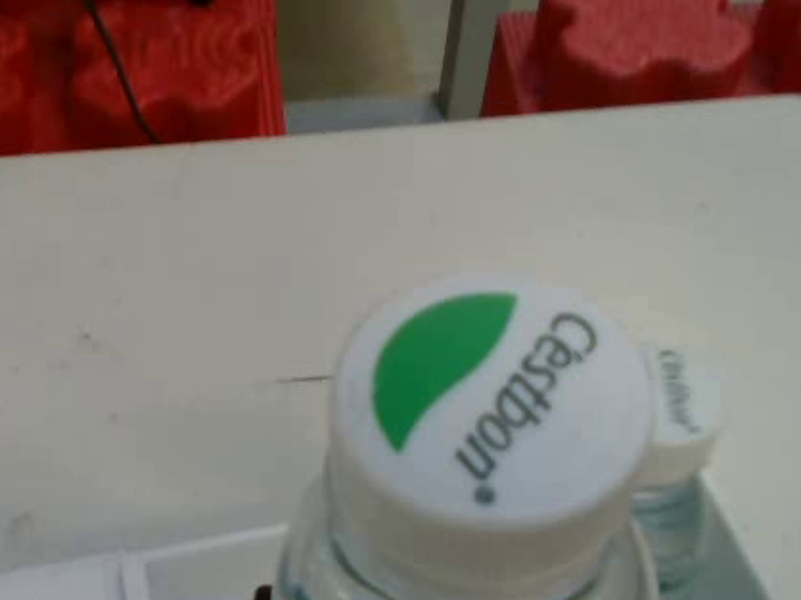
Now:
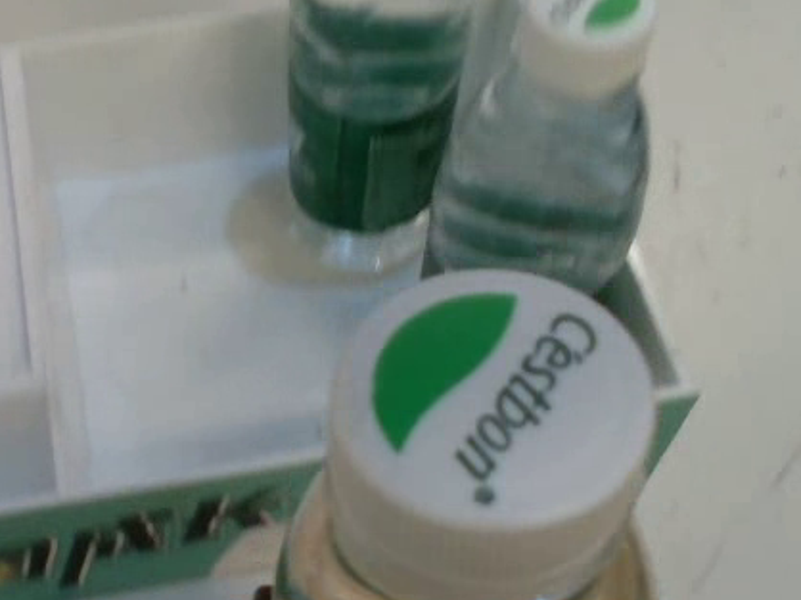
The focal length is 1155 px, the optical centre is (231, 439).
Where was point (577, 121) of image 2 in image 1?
out of view
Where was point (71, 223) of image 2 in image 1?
out of view
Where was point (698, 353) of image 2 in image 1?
out of view
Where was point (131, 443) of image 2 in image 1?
out of view
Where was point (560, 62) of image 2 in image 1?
out of view
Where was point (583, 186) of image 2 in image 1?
out of view
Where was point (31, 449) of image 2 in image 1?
out of view
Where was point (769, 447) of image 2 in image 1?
out of view
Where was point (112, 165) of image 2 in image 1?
out of view
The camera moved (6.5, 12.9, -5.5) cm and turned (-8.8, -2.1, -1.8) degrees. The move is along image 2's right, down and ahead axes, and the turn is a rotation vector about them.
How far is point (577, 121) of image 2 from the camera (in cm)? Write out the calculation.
Match in image 1: out of view, so can't triangulate
Depth by eye ≈ 30.3 cm
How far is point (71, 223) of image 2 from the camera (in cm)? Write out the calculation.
Match in image 1: out of view, so can't triangulate
Depth by eye ≈ 49.7 cm
